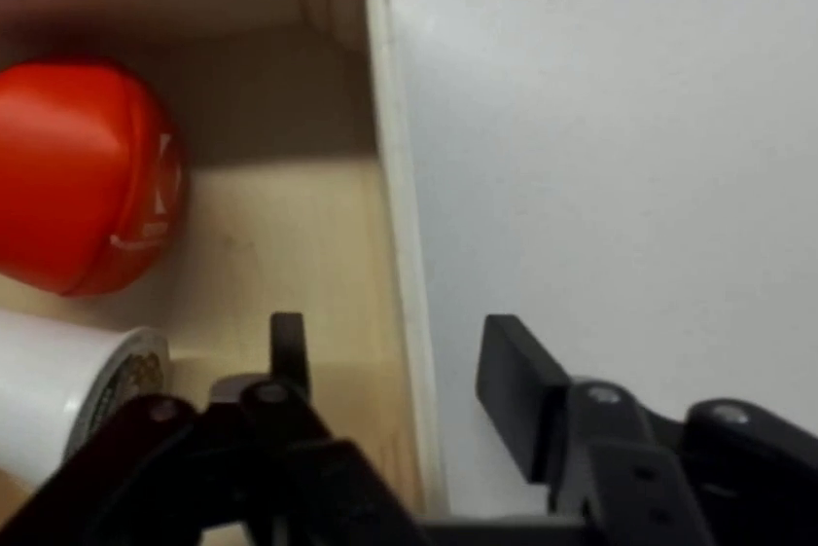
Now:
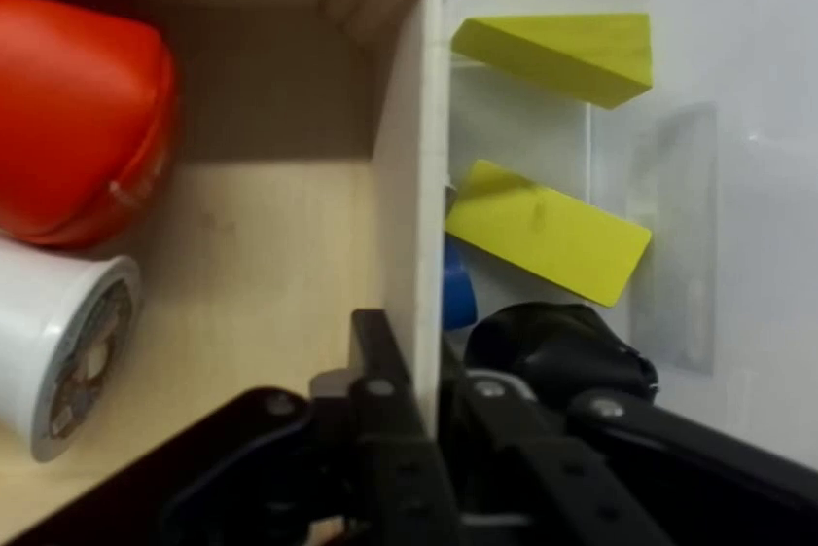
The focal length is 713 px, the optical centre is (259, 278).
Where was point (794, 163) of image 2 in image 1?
out of view
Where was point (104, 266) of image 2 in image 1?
moved
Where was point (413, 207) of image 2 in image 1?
moved
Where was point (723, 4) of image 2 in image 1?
out of view
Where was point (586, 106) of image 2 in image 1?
out of view
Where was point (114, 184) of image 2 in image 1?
moved
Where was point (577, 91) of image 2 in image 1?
out of view
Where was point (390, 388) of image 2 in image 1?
on the gripper
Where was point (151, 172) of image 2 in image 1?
moved
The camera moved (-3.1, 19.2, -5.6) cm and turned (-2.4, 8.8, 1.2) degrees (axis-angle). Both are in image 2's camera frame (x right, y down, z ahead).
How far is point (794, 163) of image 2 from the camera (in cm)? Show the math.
Match in image 1: out of view, so can't triangulate
Depth by eye ≈ 27.1 cm
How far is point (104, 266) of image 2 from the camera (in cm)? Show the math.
Match in image 1: it moved, so can't triangulate
Depth by eye ≈ 15.1 cm
